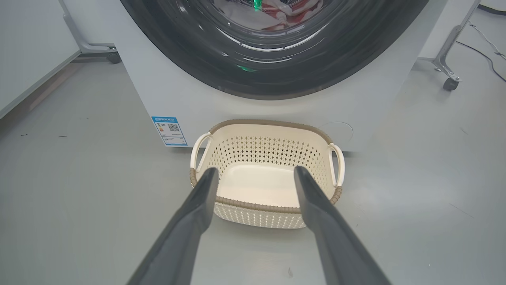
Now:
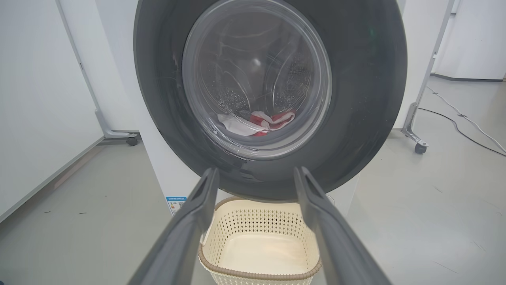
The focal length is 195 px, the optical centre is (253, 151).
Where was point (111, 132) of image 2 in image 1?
[87, 45]
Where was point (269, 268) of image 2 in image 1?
[271, 199]
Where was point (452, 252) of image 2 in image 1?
[471, 196]
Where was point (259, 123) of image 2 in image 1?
[273, 14]
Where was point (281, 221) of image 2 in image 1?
[288, 151]
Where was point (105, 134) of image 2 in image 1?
[81, 48]
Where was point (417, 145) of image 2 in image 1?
[448, 79]
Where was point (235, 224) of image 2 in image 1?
[235, 152]
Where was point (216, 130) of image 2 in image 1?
[210, 19]
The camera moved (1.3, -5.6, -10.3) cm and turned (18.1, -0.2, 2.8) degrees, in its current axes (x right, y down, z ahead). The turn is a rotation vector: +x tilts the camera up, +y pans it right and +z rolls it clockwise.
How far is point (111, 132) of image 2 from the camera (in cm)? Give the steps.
Same point in image 1: (87, 45)
Lens distortion: too large to triangulate
Depth ≈ 112.4 cm
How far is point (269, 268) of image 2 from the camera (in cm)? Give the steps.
Same point in image 1: (271, 199)
Lens distortion: small
Without the rotation = (271, 199) rotated by (-18.1, 0.2, -2.8) degrees = (279, 271)
Disparity in x = 279 − 269 = 10 px
Pixels from centre = 279 − 253 = 26 px
Depth = (focal length × move right − pixels from centre × move ahead) / disparity = (195 × 1.3 − 26 × (-10.3)) / 10 = (253.5 − (-267.8)) / 10 = 521.3 / 10 = 52.1 cm
